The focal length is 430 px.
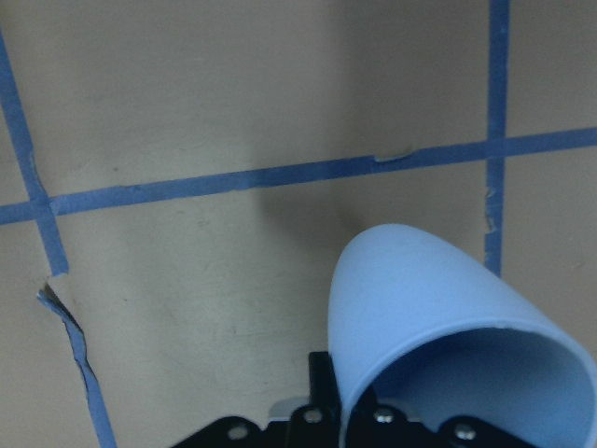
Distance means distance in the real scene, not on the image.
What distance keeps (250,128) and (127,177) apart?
0.069 meters

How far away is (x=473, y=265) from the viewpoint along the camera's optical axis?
0.172 metres

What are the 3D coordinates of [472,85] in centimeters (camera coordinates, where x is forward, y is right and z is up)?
(21.8, 8.6, 7.1)

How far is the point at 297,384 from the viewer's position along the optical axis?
10.35 inches

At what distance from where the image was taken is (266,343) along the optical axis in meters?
0.254

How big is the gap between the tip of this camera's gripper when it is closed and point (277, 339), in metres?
0.098

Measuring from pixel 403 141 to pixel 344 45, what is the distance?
0.056 meters

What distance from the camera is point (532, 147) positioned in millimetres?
229

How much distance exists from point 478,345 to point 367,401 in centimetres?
7.5

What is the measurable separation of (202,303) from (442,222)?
141 mm

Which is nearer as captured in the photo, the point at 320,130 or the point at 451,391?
the point at 451,391

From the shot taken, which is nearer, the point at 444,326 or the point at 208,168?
the point at 444,326

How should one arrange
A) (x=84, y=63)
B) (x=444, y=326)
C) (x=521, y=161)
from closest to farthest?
(x=444, y=326), (x=84, y=63), (x=521, y=161)

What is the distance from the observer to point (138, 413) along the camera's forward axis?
264mm

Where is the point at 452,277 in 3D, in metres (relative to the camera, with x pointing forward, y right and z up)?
(0.153, 0.054, -0.018)

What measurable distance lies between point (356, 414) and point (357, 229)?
5.16 inches

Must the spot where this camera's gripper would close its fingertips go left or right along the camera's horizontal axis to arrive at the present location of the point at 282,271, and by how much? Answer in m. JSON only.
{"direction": "left", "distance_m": 0.023}

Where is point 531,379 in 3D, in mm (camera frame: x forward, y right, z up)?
(149, 80, -53)

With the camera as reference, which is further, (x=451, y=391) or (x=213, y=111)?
(x=213, y=111)

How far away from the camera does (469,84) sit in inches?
8.58

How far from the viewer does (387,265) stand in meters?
0.168

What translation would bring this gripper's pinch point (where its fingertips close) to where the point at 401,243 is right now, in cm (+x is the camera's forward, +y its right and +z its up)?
(2.7, 3.1, 5.0)

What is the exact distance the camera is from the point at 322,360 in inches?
5.89

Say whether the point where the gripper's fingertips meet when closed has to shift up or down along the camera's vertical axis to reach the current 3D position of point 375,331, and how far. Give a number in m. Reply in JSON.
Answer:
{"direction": "up", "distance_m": 0.025}

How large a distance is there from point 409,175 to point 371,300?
0.340ft

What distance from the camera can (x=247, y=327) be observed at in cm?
25.1

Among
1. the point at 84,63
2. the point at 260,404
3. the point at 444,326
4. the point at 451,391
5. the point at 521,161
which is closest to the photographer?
the point at 444,326
